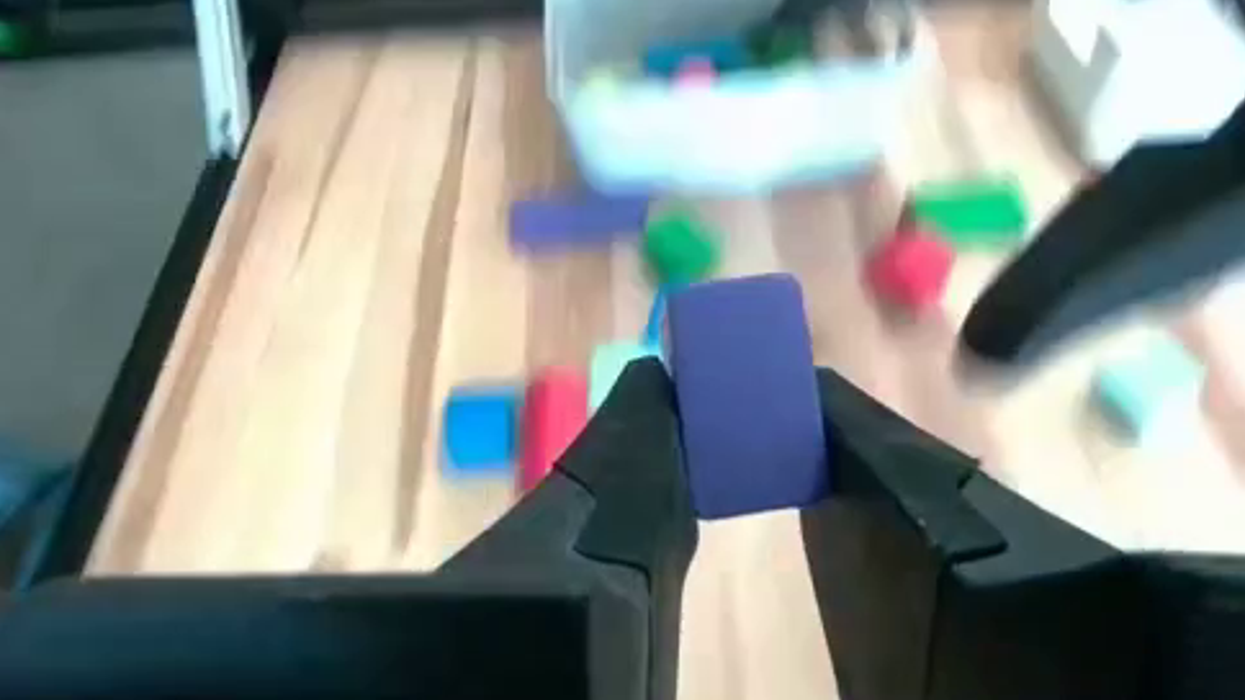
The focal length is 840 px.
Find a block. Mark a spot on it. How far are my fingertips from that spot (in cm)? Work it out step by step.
Where the fingertips would meet: pixel (739, 400), depth ~ 10.9 cm
Block: pixel (744, 387), depth ~ 8.9 cm
Forward = object depth - fingertip depth = 8.9 - 10.9 = -2.0 cm
Right of the fingertips ~ -0.1 cm
Down from the fingertips ~ -0.5 cm
Total distance = sqrt(forward**2 + right**2 + down**2) = sqrt((-2.0)**2 + (-0.1)**2 + (-0.5)**2) = 2.1 cm
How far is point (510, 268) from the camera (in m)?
0.45
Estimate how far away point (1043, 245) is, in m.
0.14
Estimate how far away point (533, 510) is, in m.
0.07
